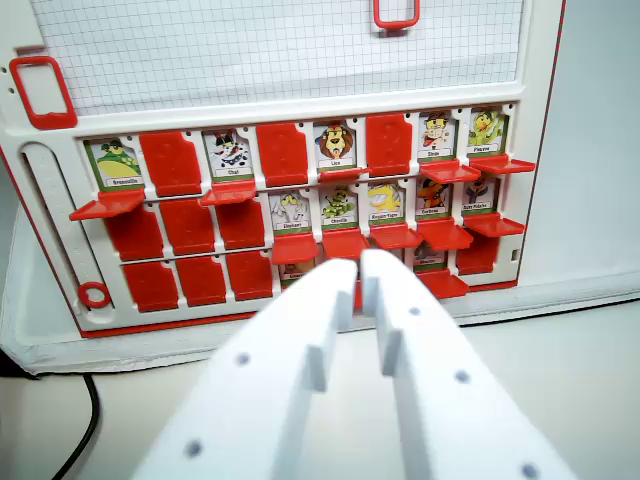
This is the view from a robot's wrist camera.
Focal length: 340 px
### Depth estimate for the pale bench near (570, 370), please.
25.4 cm

### At what distance from the camera does the point at (480, 314) appear?
26.3 cm

### Measure the straight-line distance from the lion card near (335, 145) to the point at (480, 314).
17.0 cm

### The lion card near (335, 145) — depth?
21.1 cm

### Which is the more distant of the board near (540, 150) and the gridded panel near (280, 45)?
The board

### If I'm looking through this camera, how far away is the point at (102, 223)?
20.7 cm

